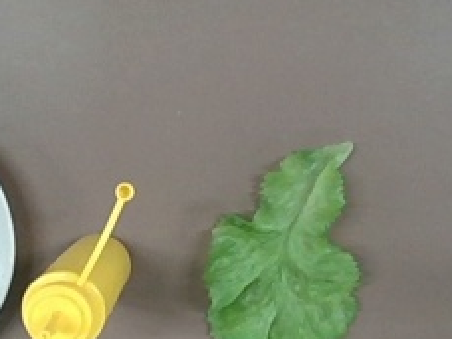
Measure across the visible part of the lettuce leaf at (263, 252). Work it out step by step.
True size: about 9.4 cm
Opposite edges: (209, 256), (342, 248)
Size in pixels = sqrt((342 - 209)^2 + (256 - 248)^2) = 133 px
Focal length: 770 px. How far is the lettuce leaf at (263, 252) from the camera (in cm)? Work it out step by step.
Depth = focal length * true size / size in pixels = 770 * 9.4 / 133 = 54.4 cm
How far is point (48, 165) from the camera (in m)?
0.560
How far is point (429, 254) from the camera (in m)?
0.567
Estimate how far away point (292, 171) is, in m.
0.548
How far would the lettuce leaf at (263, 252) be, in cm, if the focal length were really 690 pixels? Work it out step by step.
Depth = focal length * true size / size in pixels = 690 * 9.4 / 133 = 48.8 cm
